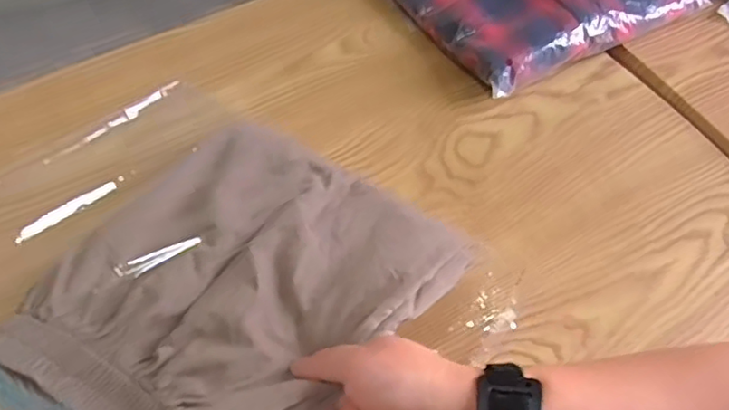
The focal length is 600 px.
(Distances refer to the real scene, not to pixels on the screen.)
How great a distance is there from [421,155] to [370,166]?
4.7 centimetres

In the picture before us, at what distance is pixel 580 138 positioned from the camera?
52.4 cm

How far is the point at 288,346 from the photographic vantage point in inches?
15.75

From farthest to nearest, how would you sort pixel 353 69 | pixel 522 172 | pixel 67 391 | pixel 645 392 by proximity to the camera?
pixel 353 69
pixel 522 172
pixel 67 391
pixel 645 392

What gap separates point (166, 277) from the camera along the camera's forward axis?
426 millimetres

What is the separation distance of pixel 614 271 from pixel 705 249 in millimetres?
84

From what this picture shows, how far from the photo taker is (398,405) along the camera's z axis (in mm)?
325

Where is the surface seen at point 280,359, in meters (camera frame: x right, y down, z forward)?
(-0.051, 0.098, 0.394)

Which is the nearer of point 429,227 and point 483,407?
point 483,407

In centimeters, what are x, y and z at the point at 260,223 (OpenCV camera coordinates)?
(-7.1, 1.3, 44.5)

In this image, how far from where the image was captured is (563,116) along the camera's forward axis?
542 mm

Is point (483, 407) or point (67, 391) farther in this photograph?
point (67, 391)

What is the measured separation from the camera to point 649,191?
0.49 metres

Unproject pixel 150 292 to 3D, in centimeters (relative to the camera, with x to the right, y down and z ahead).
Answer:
(-13.4, 5.7, 41.9)

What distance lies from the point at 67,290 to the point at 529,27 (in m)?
0.44

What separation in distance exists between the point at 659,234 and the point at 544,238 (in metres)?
0.10

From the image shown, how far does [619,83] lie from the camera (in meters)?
0.57

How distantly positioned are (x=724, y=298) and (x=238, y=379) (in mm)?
355

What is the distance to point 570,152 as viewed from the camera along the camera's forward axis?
1.695 ft

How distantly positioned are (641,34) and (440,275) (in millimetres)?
363

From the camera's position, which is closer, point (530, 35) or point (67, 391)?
point (67, 391)

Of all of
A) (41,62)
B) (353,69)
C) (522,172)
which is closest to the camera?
(522,172)

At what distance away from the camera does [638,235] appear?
18.36 inches
